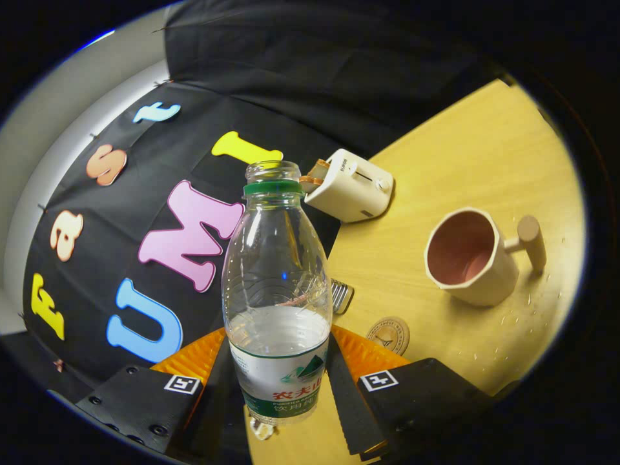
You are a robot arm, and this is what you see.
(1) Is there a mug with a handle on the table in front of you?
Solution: Yes, there is a mug with a handle on the table.
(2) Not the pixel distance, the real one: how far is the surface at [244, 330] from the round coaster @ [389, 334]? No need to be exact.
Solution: 28 cm
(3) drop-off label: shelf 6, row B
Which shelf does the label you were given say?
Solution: Shelf 6
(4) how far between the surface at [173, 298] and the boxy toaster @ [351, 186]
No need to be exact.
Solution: 62 cm
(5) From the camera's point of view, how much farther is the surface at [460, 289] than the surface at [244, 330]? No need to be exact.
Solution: 4 cm
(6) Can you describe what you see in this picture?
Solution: A gripper holds a clear plastic bottle above a light wooden table with a mug, a white toaster and a round coaster, beside a black cloth with colorful letters on it.
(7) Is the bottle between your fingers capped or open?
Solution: The bottle is open, with no cap on it.
